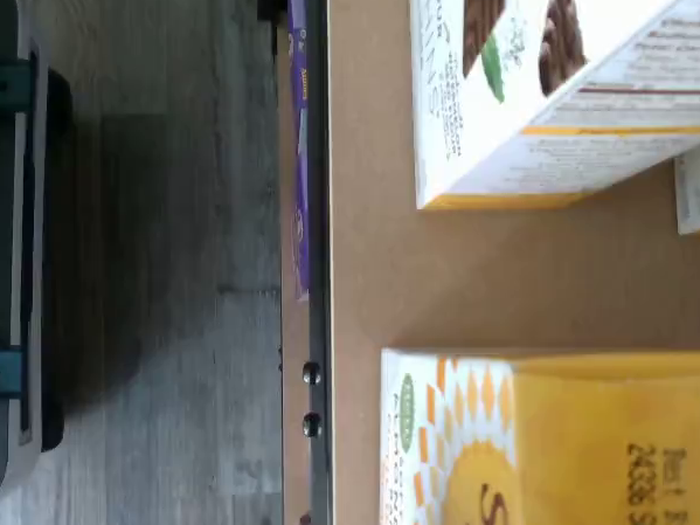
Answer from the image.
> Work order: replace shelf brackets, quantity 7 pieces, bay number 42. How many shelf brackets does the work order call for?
7 pieces
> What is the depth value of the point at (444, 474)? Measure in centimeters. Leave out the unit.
13.9
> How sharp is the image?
It is somewhat soft, with the printing on the boxes blurred in places.
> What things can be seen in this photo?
There are white and yellow printed boxes on a tan surface, a purple package by its edge, a wood-look grey floor, and part of a dark object at the left.
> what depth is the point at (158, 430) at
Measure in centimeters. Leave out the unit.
91.0
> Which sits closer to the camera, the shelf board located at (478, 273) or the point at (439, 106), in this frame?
point at (439, 106)
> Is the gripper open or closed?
Can't tell; no gripper fingers are clearly visible.
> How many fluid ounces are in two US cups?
Two US cups hold 16 US fluid ounces.
